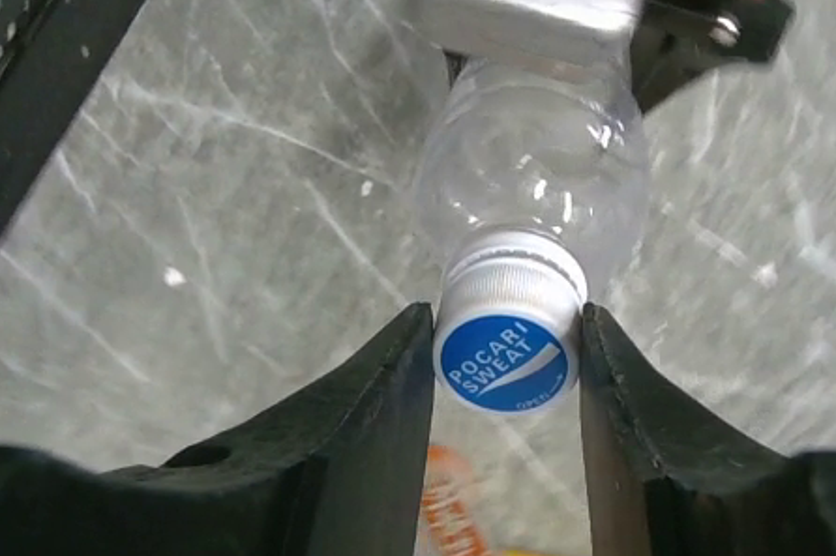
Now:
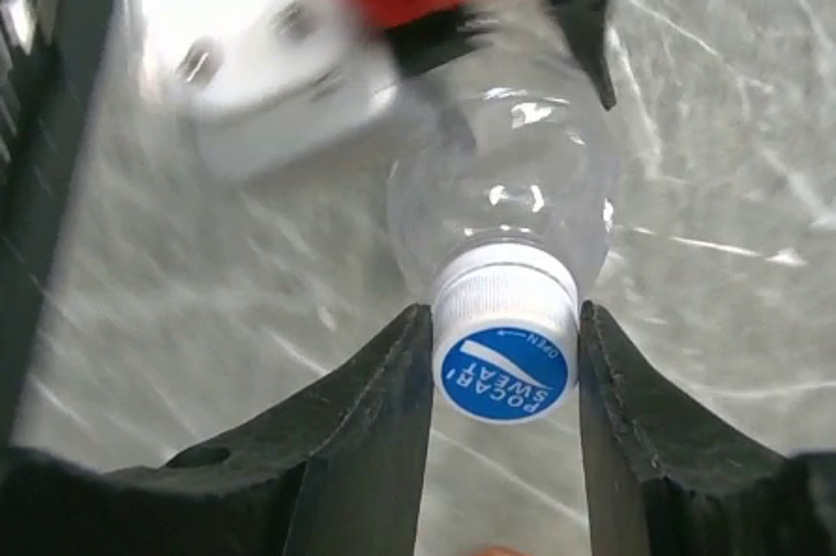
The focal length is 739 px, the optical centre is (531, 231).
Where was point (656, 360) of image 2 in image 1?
[631, 324]
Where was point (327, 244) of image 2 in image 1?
[393, 116]
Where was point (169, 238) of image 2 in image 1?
[243, 53]
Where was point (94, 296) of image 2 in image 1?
[146, 83]
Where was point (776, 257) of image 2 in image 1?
[759, 269]
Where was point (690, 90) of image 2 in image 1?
[756, 98]
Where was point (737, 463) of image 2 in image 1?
on the gripper
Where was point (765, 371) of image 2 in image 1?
[709, 363]
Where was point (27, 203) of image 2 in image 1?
out of view
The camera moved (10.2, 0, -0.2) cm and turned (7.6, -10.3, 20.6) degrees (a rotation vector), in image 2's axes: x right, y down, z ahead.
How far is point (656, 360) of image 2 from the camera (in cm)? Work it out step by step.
In image 1: (631, 324)
Lens distortion: small
Without the rotation = (631, 324) rotated by (-7.6, 10.3, -20.6) degrees = (819, 361)
Disparity in x = 819 - 656 = 163 px
Pixels from centre = 819 - 531 = 288 px
Depth = (focal length * move right - pixels from centre * move ahead) / disparity = (739 * 10.2 - 288 * (-0.2)) / 163 = (7537.8 - (-57.6)) / 163 = 7595.4 / 163 = 46.6 cm
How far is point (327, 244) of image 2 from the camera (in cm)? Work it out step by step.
In image 1: (393, 116)
Lens distortion: small
Without the rotation = (393, 116) rotated by (-7.6, 10.3, -20.6) degrees = (512, 245)
Disparity in x = 512 - 327 = 185 px
Pixels from centre = 512 - 531 = -19 px
Depth = (focal length * move right - pixels from centre * move ahead) / disparity = (739 * 10.2 - (-19) * (-0.2)) / 185 = (7537.8 - 3.8) / 185 = 7534 / 185 = 40.7 cm
